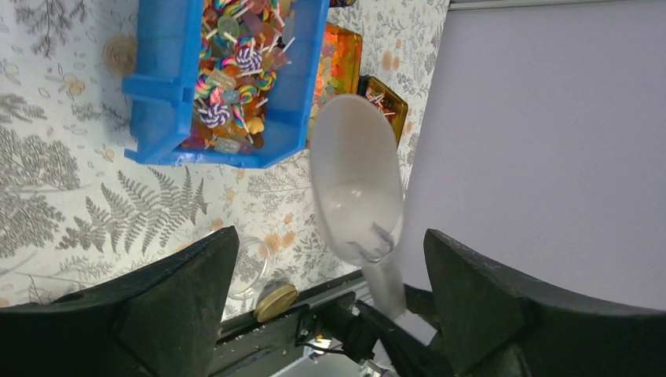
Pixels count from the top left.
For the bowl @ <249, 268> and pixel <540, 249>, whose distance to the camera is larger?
Pixel <540, 249>.

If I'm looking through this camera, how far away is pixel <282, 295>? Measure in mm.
Somewhere near 560 mm.

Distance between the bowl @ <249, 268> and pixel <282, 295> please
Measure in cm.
roughly 8.0 cm

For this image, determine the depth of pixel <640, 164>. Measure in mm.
Roughly 668 mm from the viewpoint.

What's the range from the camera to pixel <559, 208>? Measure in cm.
Roughly 75.0 cm from the viewpoint.

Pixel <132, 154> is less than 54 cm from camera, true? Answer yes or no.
Yes.

